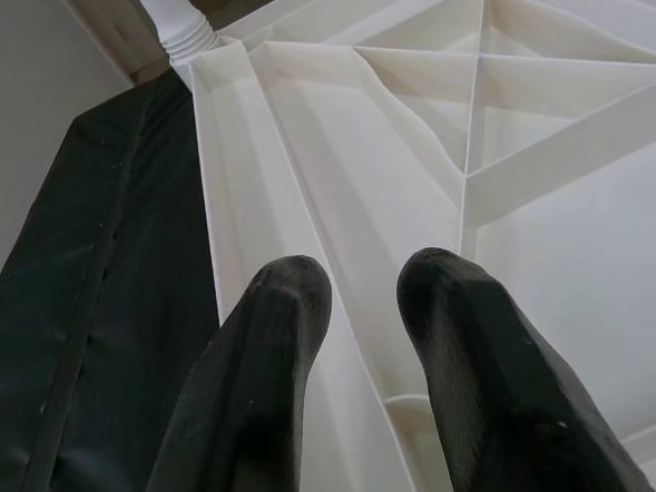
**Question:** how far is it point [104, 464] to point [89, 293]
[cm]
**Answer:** 12.8 centimeters

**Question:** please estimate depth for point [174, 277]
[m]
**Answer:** 0.266 meters

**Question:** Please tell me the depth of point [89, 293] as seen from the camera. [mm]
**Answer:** 297 millimeters

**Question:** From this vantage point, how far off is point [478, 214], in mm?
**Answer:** 170 millimeters

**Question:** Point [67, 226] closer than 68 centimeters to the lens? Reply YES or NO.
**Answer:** YES

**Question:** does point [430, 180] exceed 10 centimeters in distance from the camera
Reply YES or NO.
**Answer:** YES

